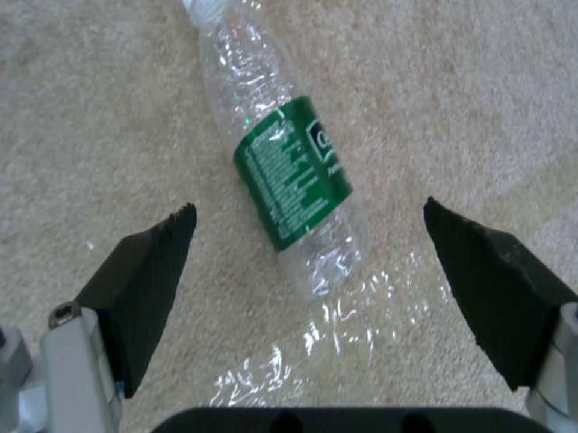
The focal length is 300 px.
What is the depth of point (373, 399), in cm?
21.7
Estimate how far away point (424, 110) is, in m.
0.283
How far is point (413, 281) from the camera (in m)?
0.245
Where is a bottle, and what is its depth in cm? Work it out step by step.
Location: (283, 174)
Edges: (232, 157), (317, 117)
Apparent span = √((317 - 232)² + (157 - 117)²) = 94 px
Actual span ≈ 5.6 cm
Distance from the camera = focal length · actual span / apparent span = 300 · 5.6 / 94 = 17.9 cm
